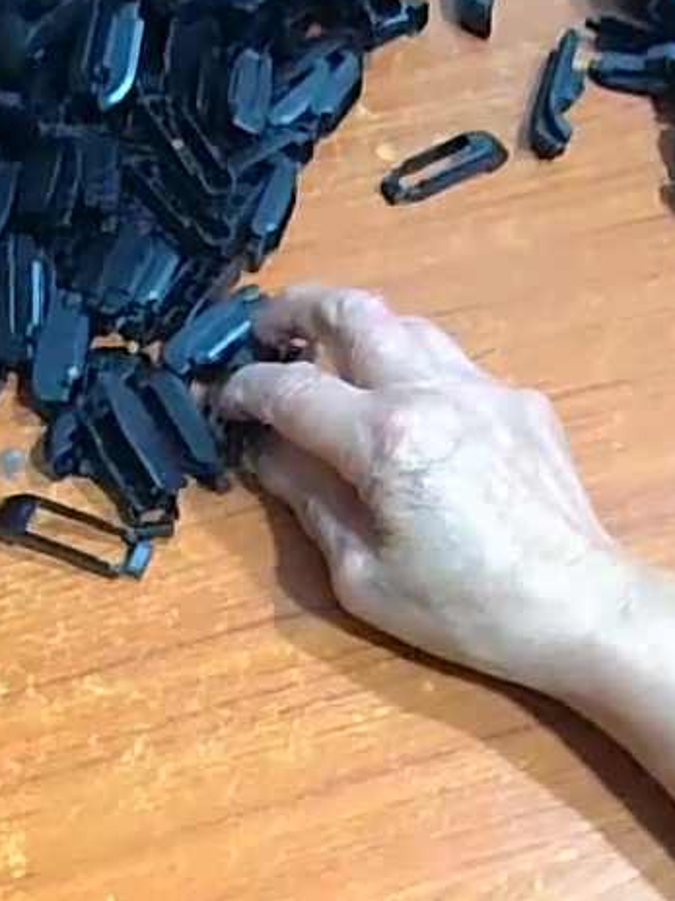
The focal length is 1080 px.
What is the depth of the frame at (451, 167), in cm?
46.0
